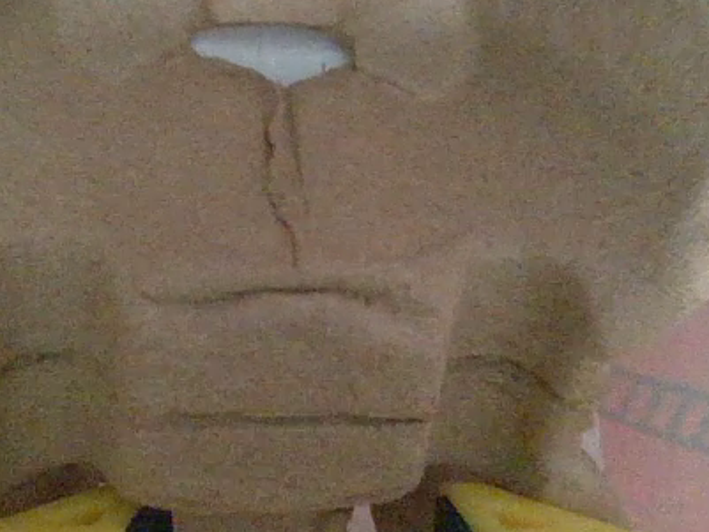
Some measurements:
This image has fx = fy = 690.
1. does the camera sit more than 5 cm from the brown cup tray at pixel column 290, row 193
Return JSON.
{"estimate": true}
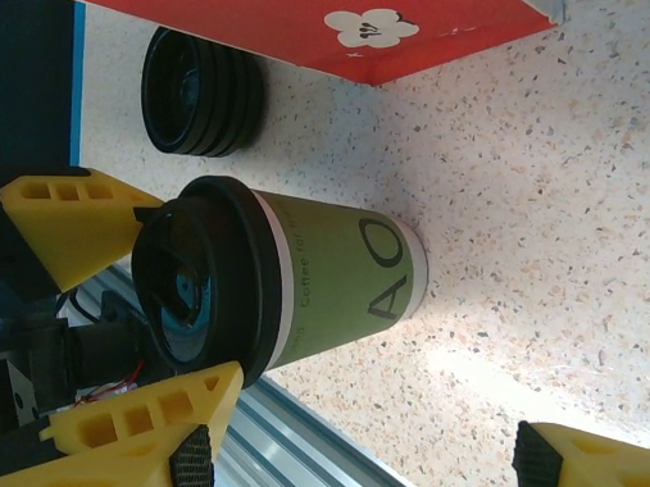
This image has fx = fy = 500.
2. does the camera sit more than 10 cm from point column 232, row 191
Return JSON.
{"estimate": true}
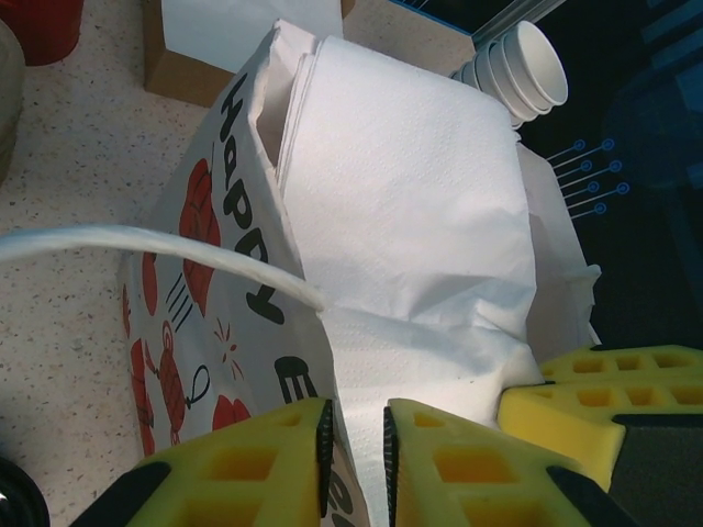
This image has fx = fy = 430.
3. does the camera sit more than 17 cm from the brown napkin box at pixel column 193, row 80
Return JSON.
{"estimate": true}
